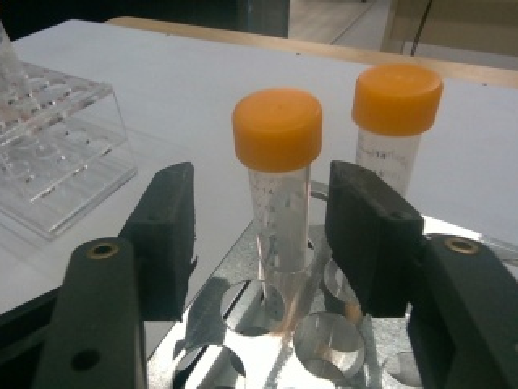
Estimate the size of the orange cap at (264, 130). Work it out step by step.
Real size ≈ 2.0 cm
Edge pixels: (233, 130), (321, 130)
Size in pixels = 321 − 233 = 88 px
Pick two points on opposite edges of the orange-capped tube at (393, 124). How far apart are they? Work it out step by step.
Real size ≈ 1.7 cm
Edge pixels: (353, 111), (419, 133)
Size in pixels = √((419 − 353)² + (133 − 111)²) = 70 px
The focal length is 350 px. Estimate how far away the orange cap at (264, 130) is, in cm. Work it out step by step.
Depth = focal length × real size / size in pixels = 350 × 2.0 / 88 = 8.0 cm
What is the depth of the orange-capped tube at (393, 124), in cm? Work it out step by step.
Depth = focal length × real size / size in pixels = 350 × 1.7 / 70 = 8.5 cm
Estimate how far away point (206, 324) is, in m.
0.103
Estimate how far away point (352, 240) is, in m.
0.085
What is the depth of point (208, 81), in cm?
38.8
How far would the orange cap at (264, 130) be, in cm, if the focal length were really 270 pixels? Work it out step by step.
Depth = focal length × real size / size in pixels = 270 × 2.0 / 88 = 6.1 cm
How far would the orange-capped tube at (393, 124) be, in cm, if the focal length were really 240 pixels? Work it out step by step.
Depth = focal length × real size / size in pixels = 240 × 1.7 / 70 = 5.8 cm
